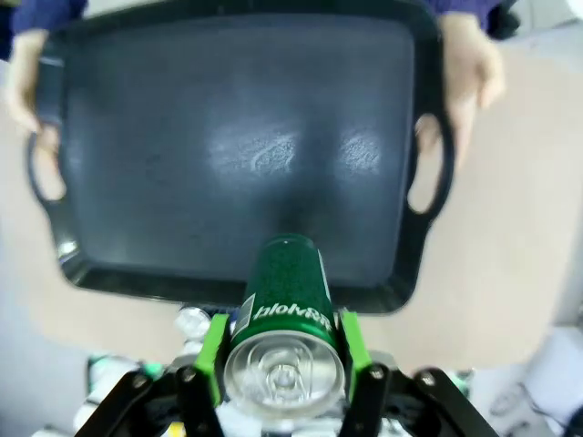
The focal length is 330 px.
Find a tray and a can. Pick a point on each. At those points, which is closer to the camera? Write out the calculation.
Tray: pixel (225, 125), depth ~ 30.2 cm
Can: pixel (284, 372), depth ~ 12.8 cm
Compare the depths: 12.8 < 30.2
Closer to the camera: can
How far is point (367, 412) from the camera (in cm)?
9.0
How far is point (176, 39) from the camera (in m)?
0.28
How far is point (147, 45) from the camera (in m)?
0.28
